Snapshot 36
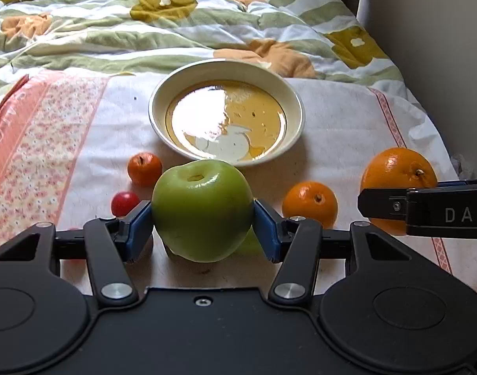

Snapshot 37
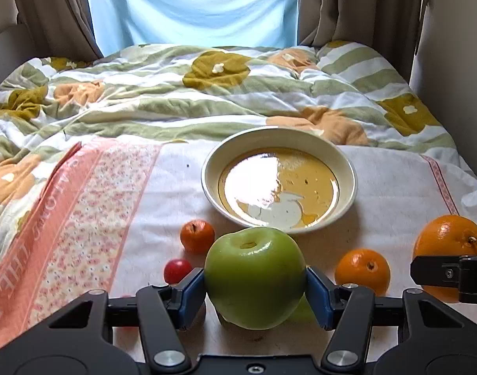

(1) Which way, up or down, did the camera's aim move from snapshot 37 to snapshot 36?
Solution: down
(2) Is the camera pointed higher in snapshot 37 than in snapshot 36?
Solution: yes
